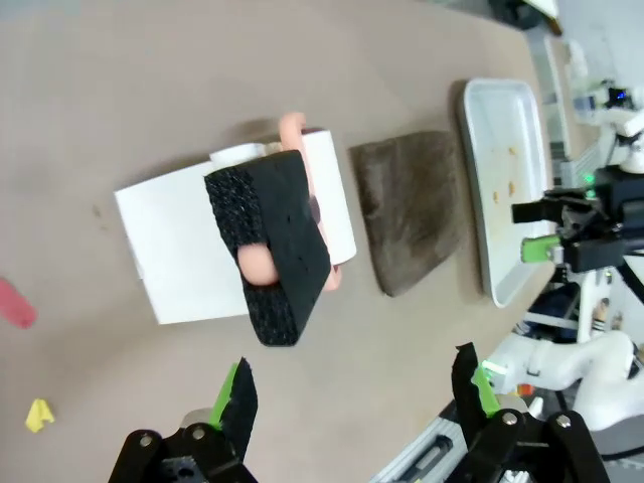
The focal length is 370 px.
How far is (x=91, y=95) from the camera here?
0.21 m

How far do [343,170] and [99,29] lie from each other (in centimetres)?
25.6

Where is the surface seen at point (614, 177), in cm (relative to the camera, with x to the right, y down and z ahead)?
(29.0, -6.9, 27.6)

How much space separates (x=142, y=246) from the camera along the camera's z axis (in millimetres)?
233

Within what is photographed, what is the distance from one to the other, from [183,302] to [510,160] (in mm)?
589

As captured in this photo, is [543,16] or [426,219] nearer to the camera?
[426,219]

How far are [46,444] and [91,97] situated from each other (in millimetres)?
264

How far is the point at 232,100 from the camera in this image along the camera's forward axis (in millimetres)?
276

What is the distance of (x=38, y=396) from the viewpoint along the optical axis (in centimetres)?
19.4

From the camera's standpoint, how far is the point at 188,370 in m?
0.27

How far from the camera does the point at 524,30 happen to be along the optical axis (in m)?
2.53

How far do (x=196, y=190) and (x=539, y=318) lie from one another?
2296 millimetres

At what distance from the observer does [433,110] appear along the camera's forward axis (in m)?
0.44

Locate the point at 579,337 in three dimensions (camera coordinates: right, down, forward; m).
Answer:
(1.429, 0.505, 1.640)

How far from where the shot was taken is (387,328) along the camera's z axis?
41.3cm

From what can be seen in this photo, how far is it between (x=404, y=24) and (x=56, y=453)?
57.8cm

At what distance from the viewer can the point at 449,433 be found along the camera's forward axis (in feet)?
2.63

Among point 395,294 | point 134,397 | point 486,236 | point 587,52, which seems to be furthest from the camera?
point 587,52

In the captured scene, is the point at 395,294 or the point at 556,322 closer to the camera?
the point at 395,294

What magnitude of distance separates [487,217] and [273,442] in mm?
445

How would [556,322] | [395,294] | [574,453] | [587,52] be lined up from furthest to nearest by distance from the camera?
[587,52], [556,322], [395,294], [574,453]

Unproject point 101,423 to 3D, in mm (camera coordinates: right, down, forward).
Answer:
(-173, 137, 225)

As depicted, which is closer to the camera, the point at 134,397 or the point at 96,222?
the point at 96,222
